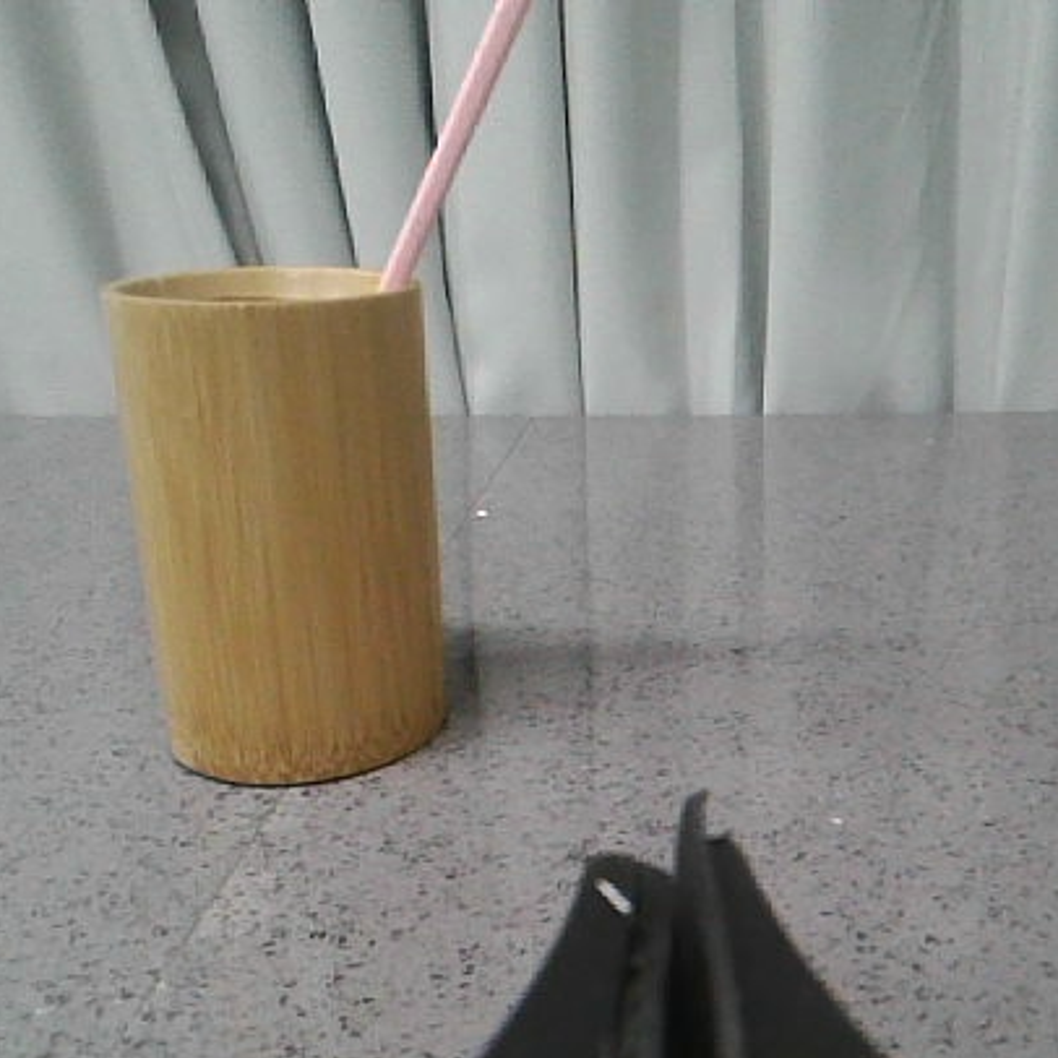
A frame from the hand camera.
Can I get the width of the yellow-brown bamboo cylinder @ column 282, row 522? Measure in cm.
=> 7.8 cm
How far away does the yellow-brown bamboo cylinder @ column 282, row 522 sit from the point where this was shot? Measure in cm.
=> 32.5 cm
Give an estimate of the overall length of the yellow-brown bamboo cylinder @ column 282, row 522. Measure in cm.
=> 15.0 cm
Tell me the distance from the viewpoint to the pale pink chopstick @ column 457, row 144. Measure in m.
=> 0.330 m
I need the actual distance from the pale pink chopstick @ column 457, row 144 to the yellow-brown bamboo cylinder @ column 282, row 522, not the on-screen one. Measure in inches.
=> 4.2 in
